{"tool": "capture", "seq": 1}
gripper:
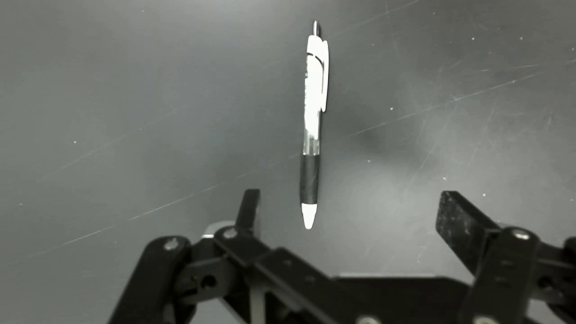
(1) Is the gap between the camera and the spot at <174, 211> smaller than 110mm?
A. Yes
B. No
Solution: B
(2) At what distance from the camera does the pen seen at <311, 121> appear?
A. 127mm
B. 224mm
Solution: B
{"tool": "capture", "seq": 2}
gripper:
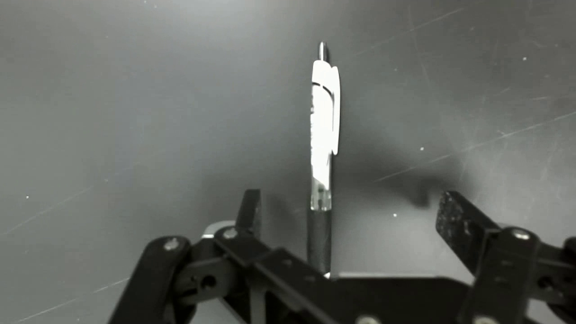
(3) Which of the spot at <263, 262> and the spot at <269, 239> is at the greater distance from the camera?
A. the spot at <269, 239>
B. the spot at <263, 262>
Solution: A
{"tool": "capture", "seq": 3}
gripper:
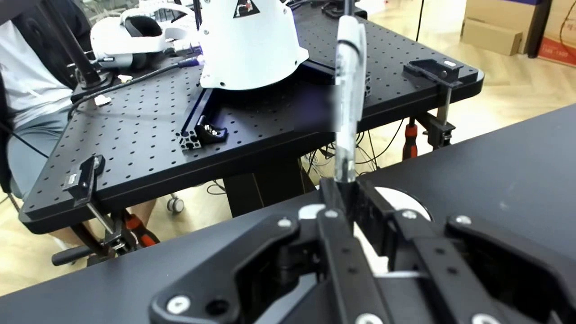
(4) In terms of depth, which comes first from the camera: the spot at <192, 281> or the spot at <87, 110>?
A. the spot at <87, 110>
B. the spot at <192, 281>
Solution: B
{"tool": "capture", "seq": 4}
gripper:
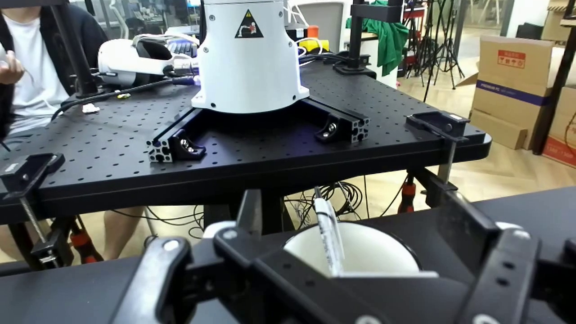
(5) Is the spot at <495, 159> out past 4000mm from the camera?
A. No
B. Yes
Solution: A
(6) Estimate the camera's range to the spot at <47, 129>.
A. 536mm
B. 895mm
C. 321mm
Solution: A
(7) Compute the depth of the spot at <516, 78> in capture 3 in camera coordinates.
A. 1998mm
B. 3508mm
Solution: A
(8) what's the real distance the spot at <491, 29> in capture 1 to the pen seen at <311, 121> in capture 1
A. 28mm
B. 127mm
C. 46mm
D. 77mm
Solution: B
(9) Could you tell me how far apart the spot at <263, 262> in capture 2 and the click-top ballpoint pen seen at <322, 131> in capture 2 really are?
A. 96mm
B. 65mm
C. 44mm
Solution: A
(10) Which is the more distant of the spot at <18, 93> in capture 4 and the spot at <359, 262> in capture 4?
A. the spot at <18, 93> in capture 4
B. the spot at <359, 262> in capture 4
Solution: A
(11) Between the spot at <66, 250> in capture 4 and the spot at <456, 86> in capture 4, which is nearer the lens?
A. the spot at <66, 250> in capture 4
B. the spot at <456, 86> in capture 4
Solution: A
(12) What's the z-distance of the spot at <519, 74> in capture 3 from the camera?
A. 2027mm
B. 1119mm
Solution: A
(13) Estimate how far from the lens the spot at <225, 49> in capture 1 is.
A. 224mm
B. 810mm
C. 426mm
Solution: A
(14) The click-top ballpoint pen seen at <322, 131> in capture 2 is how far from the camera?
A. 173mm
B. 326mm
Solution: A
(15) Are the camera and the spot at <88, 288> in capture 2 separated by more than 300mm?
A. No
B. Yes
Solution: A
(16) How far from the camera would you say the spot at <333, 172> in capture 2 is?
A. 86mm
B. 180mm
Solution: B
